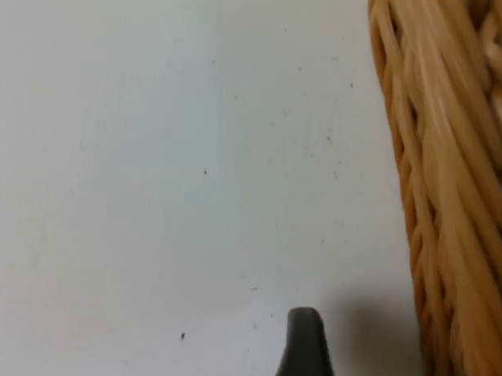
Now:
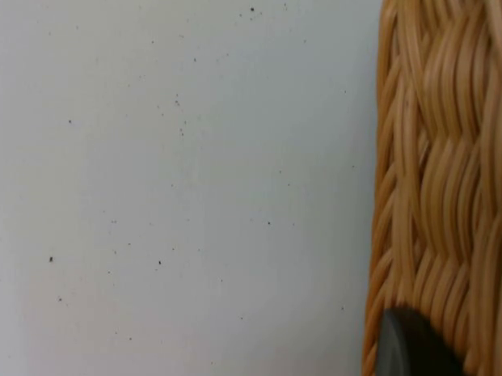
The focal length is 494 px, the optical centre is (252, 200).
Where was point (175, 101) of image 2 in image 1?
[327, 138]
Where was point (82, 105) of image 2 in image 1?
[219, 151]
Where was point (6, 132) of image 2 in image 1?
[135, 188]
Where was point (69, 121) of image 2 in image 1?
[204, 171]
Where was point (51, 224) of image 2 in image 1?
[184, 292]
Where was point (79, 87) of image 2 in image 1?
[215, 130]
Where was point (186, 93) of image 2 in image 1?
[340, 127]
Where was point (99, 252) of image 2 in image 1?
[238, 325]
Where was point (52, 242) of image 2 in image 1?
[186, 313]
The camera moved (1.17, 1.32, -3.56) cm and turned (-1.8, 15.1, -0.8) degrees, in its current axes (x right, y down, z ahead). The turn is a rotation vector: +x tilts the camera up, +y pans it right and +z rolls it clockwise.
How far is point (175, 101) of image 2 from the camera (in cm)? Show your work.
Match in image 1: (327, 138)
Lens distortion: small
With the camera's turn undone = (327, 138) rotated by (1.8, -15.1, 0.8) degrees = (197, 123)
Shift in x = 197 − 175 = 22 px
Pixels from centre = 197 − 252 = -55 px
Depth = (focal length × move right − pixels from centre × move ahead) / shift = (494 × 1.17 − (-55) × (-3.56)) / 22 = (577.98 − 195.8) / 22 = 382.18 / 22 = 17.4 cm
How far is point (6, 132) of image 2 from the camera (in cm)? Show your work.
Match in image 1: (135, 188)
Lens distortion: small
With the camera's turn undone = (135, 188) rotated by (1.8, -15.1, 0.8) degrees = (-15, 167)
Shift in y = 167 − 132 = 35 px
Pixels from centre = 167 − 200 = -33 px
Depth = (focal length × move down − pixels from centre × move ahead) / shift = (494 × 1.32 − (-33) × (-3.56)) / 35 = (652.08 − 117.48) / 35 = 534.6 / 35 = 15.3 cm
